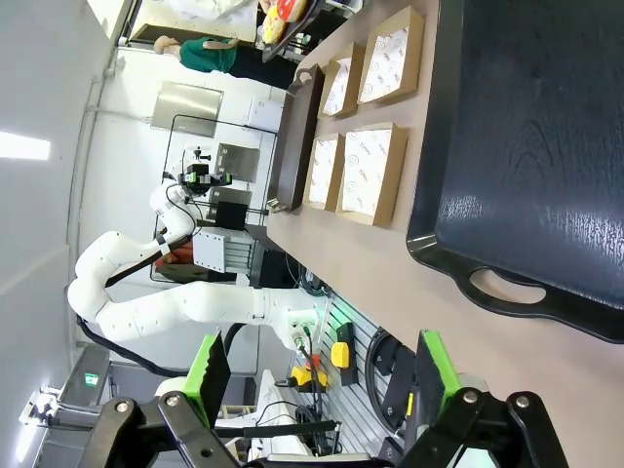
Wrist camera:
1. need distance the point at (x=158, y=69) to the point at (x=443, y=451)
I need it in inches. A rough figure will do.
distance from the point at (x=158, y=69) to the point at (x=443, y=451) is roughly 183 inches
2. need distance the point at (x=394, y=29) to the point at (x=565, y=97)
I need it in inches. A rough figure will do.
distance from the point at (x=394, y=29) to the point at (x=565, y=97) is roughly 13 inches
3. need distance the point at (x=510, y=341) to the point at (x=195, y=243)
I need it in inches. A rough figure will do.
distance from the point at (x=510, y=341) to the point at (x=195, y=243) is roughly 81 inches
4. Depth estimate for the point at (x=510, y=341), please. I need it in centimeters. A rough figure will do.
Seen from the camera, the point at (x=510, y=341) lies at a depth of 27 centimeters.
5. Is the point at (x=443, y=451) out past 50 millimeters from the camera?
Yep
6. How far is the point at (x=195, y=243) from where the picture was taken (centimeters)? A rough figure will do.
From the lens, the point at (x=195, y=243) is about 211 centimeters away.
